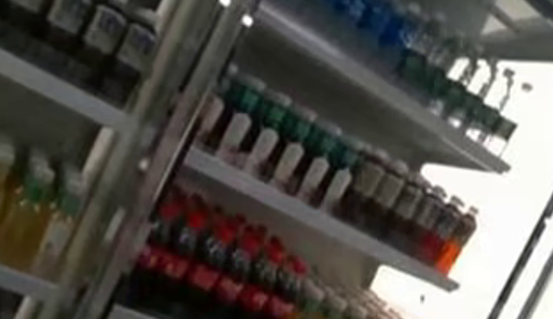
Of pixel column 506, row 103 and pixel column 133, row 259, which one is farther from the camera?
pixel column 506, row 103
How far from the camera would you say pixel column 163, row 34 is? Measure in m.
1.177 meters
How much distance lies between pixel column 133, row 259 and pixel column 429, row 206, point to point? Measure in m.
0.809 meters
